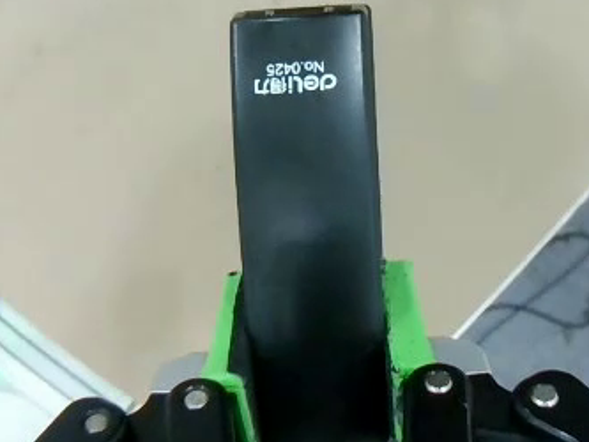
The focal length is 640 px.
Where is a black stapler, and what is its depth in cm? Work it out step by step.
Location: (305, 230)
Endpoints: (242, 271), (382, 263)
Apparent size = sqrt((382 - 242)^2 + (271 - 263)^2) = 140 px
Physical size: about 2.9 cm
Depth = focal length * physical size / apparent size = 640 * 2.9 / 140 = 13.3 cm
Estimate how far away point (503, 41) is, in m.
0.368
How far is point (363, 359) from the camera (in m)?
0.130
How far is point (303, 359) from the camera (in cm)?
12.9
